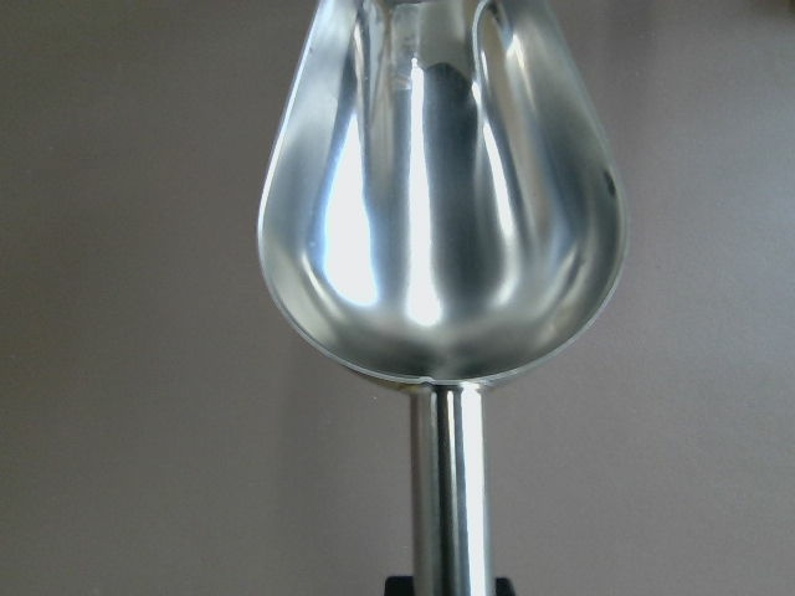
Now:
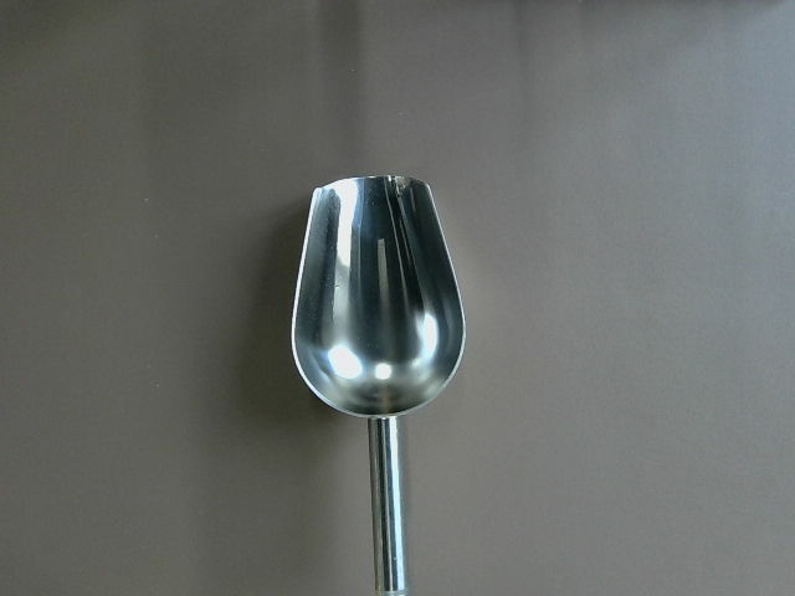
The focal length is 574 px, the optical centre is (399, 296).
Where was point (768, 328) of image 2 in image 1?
out of view
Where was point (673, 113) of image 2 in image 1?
out of view
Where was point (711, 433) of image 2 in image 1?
out of view
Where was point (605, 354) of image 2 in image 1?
out of view
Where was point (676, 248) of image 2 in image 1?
out of view
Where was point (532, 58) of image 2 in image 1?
out of view
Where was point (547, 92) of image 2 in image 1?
out of view
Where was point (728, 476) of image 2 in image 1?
out of view
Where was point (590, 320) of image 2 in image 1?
out of view
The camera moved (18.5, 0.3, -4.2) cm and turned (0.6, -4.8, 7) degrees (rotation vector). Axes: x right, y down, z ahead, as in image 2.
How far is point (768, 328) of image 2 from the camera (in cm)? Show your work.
Same point in image 1: out of view, so can't triangulate
Estimated depth ≈ 34.7 cm
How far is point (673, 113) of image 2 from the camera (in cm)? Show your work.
Same point in image 1: out of view, so can't triangulate
Estimated depth ≈ 35.0 cm
